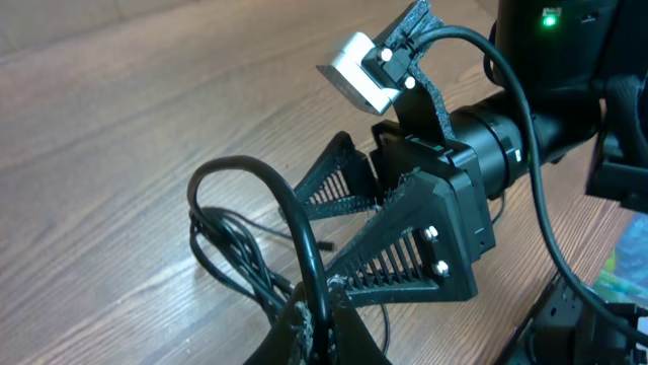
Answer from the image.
### how far away is the spot at column 360, row 146 from the camera in this shot
In cm, please.
The camera sees the spot at column 360, row 146 at a depth of 53.8 centimeters.

### Is it the case that the spot at column 376, row 299 is closer to the camera than the spot at column 38, row 79? True or false?
True.

### Is the camera closer to the spot at column 57, row 68 than to the spot at column 542, row 84? True or false?
False.

### So how far is the spot at column 542, row 84 from the spot at column 360, row 146 in cm?
Measured in 3D, the distance from the spot at column 542, row 84 to the spot at column 360, row 146 is 36.7 centimeters.

### I'm wondering how far the spot at column 108, row 52 is from the spot at column 455, row 296. In cm, please.
The estimated distance from the spot at column 108, row 52 to the spot at column 455, row 296 is 56.7 centimeters.

### Estimate the real-world distance between the spot at column 38, row 79 and the spot at column 57, row 68. In cm, please.
From the spot at column 38, row 79 to the spot at column 57, row 68 it is 2.8 centimeters.

### Would you say the spot at column 455, row 296 or the spot at column 108, row 52 is farther from the camera?
Of the two, the spot at column 455, row 296 and the spot at column 108, row 52, the farther is the spot at column 108, row 52.

